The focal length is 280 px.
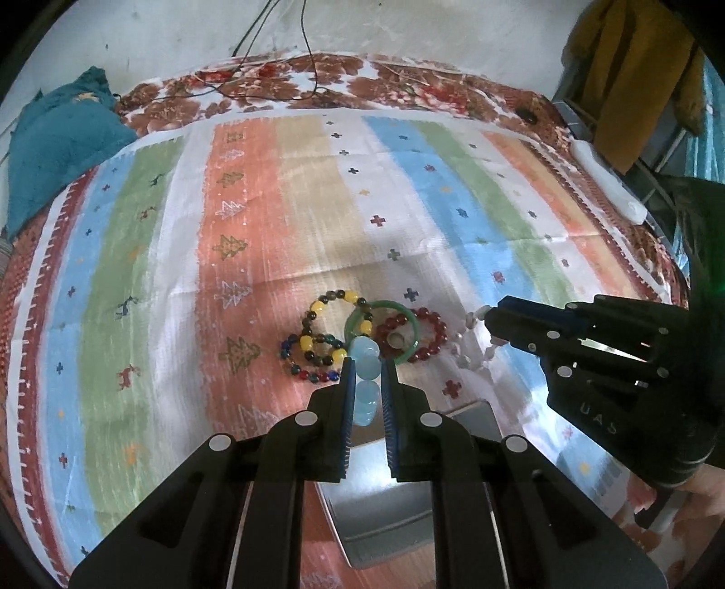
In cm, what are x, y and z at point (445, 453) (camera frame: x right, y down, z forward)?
(2.0, 4.0, 6.2)

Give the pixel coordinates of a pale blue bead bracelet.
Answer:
[366,385]

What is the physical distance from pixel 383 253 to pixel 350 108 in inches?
17.31

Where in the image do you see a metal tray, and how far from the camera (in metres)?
(385,499), 0.198 metres

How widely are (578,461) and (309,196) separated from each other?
0.503m

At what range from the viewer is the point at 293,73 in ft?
1.851

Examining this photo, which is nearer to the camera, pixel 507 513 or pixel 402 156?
pixel 507 513

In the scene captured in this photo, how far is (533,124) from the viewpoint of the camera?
74.3 centimetres

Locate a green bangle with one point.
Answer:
[383,326]

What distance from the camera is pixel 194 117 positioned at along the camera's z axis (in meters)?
0.438

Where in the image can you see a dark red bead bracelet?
(426, 335)

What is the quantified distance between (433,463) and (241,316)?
0.245 meters

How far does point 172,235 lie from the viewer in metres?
0.290

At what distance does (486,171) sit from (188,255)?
1.813 feet

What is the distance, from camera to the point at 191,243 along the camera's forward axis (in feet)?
0.948

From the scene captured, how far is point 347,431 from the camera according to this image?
76mm

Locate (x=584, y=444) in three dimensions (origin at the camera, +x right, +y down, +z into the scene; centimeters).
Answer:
(28.0, 18.7, 24.0)

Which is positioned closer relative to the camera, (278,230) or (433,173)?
(278,230)

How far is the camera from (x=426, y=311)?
0.988 ft

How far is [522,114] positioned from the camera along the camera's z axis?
74.4 cm

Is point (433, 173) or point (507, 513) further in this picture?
point (433, 173)
